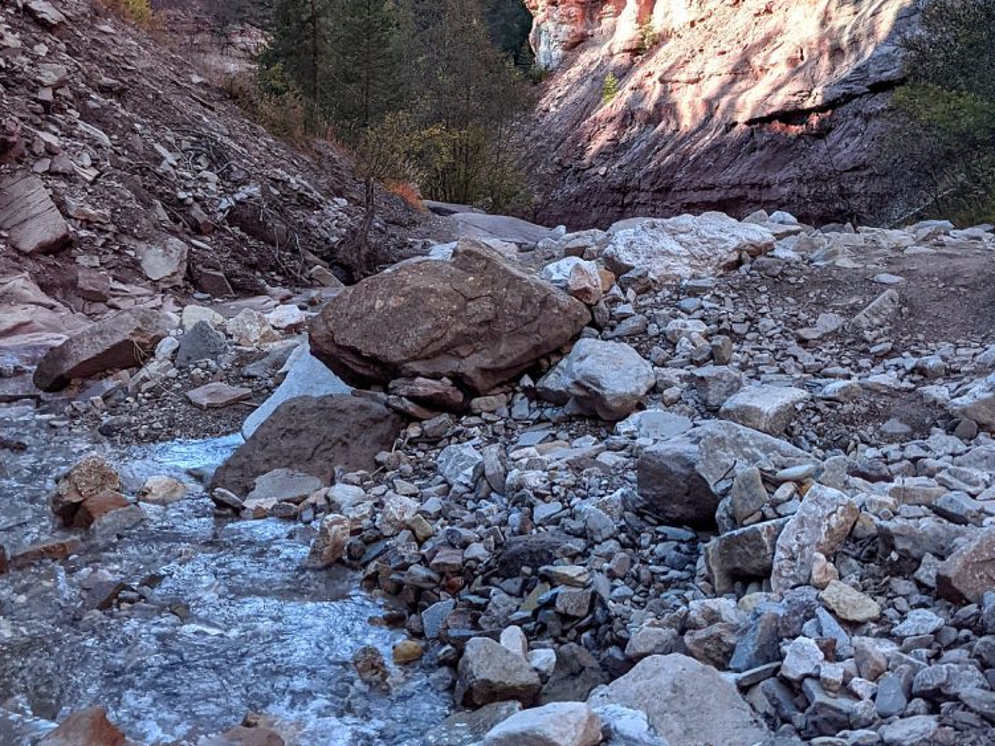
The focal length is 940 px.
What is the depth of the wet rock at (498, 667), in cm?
343.0
